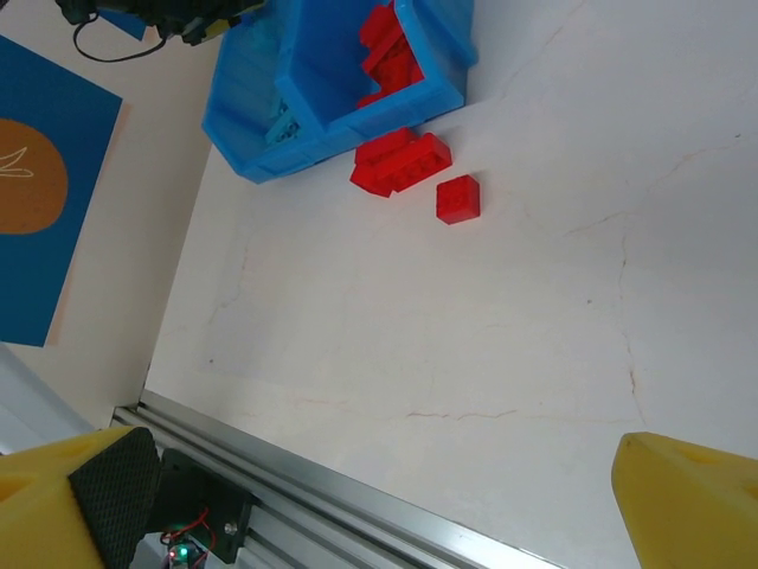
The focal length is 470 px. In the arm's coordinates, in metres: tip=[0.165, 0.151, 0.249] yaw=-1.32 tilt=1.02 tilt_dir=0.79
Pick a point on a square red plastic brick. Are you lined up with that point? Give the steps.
Square red plastic brick: at (458, 196)
Spot straight below the gripper: (650, 456)
Error right in the image: about -0.101 m
Error up in the image: about 0.201 m
Image right, in the arm's axes = (cos(yaw), sin(yaw)) = (cos(-1.32), sin(-1.32)) = (0.248, -0.969)
Image up, in the arm's axes = (-sin(yaw), cos(yaw)) = (0.969, 0.248)
Move = error right * image right + error up * image up = -0.101 * (0.248, -0.969) + 0.201 * (0.969, 0.248) = (0.170, 0.148) m
New position = tip + move = (0.165, 0.151) + (0.170, 0.148) = (0.335, 0.299) m
Length of the move = sqrt(0.170^2 + 0.148^2) = 0.225 m
Lined up (within 0.02 m)? 0.225 >= 0.02, so no
